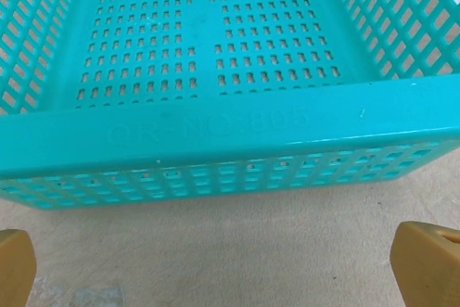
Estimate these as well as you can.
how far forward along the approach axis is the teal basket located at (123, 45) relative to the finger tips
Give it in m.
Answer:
0.183 m
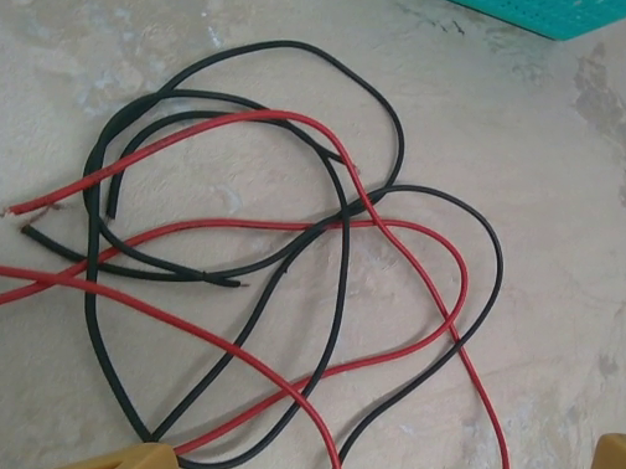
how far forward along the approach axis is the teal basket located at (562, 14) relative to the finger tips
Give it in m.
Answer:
0.336 m
